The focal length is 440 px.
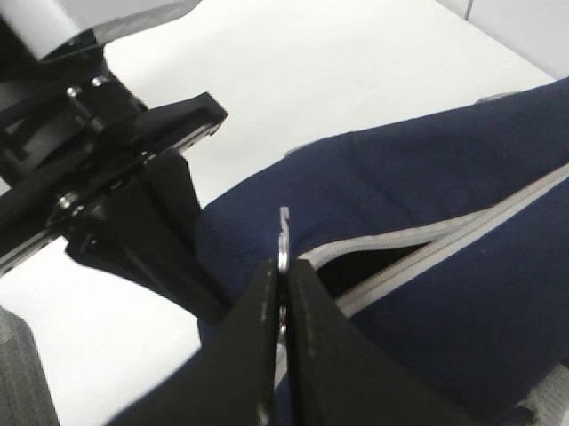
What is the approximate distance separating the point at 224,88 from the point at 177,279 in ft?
1.415

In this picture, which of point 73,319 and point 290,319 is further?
point 73,319

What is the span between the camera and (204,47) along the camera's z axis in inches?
24.65

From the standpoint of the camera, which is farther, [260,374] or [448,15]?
[448,15]

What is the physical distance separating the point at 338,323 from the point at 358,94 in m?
0.487

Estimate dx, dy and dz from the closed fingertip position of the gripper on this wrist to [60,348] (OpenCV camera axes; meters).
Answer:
(-0.208, 0.116, 0.287)

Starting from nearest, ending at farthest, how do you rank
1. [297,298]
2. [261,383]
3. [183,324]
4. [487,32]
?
[261,383] → [297,298] → [183,324] → [487,32]

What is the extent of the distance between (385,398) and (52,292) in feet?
1.503

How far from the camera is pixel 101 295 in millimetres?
432

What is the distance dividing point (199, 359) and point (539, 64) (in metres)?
0.571

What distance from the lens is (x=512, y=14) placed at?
1.679 ft

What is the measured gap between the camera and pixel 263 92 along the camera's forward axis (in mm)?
563

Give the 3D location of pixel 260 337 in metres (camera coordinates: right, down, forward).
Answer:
(-0.005, 0.026, 0.079)

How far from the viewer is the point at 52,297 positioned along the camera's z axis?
436 millimetres

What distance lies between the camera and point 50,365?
401 millimetres

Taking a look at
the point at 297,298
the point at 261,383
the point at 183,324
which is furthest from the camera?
the point at 183,324

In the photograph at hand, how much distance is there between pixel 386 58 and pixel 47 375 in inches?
20.22

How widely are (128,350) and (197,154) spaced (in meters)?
0.230

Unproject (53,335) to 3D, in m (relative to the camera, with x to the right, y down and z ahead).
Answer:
(-0.220, 0.131, 0.416)

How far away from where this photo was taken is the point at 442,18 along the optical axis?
590 mm

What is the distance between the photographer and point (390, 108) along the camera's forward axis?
521 mm

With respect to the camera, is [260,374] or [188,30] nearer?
[260,374]

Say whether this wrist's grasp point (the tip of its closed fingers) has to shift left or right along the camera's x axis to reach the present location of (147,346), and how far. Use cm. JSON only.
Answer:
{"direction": "left", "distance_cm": 12.6}

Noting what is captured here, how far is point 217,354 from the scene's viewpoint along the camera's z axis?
7.4 centimetres

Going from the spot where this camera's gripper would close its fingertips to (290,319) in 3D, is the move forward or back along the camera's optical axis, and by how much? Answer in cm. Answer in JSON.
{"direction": "back", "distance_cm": 2.6}

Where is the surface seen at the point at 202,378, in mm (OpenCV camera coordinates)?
(-13, 28, 67)

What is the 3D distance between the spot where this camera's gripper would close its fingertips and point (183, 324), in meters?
0.316
